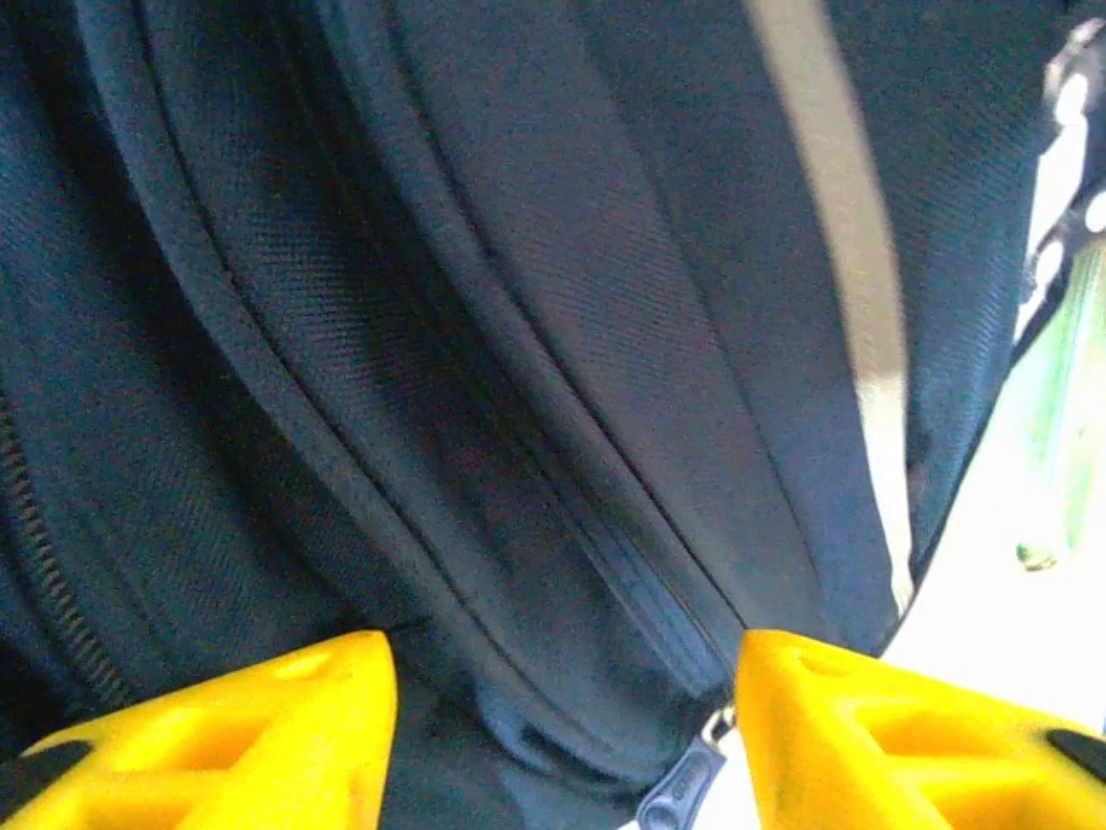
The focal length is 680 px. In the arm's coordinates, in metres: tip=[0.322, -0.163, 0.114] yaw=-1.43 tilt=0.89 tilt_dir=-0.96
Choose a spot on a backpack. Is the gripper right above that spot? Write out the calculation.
Backpack: at (559, 344)
Going straight down, the gripper lands at: (485, 629)
Gap right in the image ~ -0.002 m
Gap up in the image ~ 0.044 m
Image right, in the arm's axes = (cos(yaw), sin(yaw)) = (cos(-1.43), sin(-1.43)) = (0.140, -0.990)
Image up, in the arm's axes = (-sin(yaw), cos(yaw)) = (0.990, 0.140)
Move = gap right * image right + gap up * image up = -0.002 * (0.140, -0.990) + 0.044 * (0.990, 0.140) = (0.043, 0.008) m
New position = tip + move = (0.322, -0.163) + (0.043, 0.008) = (0.365, -0.155) m
Distance to move = sqrt(0.043**2 + 0.008**2) = 0.044 m
Lined up (within 0.02 m)? 0.044 >= 0.02, so no
